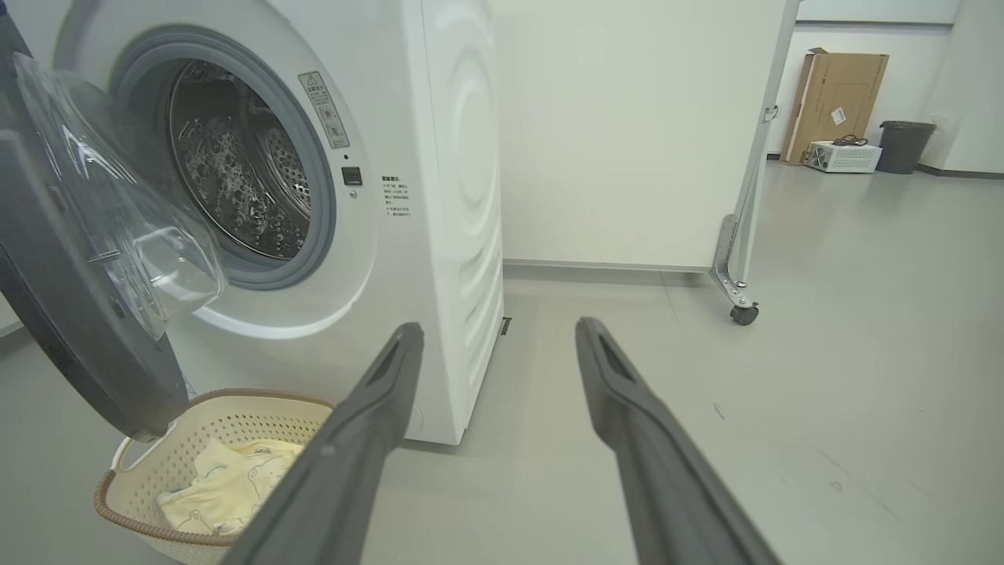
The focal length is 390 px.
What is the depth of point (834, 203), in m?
1.836
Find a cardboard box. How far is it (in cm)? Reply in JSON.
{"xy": [835, 102], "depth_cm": 243.4}
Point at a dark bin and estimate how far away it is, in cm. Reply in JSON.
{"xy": [903, 145], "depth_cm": 235.3}
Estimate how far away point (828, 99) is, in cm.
242.6
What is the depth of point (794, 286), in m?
1.139
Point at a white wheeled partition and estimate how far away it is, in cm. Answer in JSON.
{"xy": [627, 133], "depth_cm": 97.6}
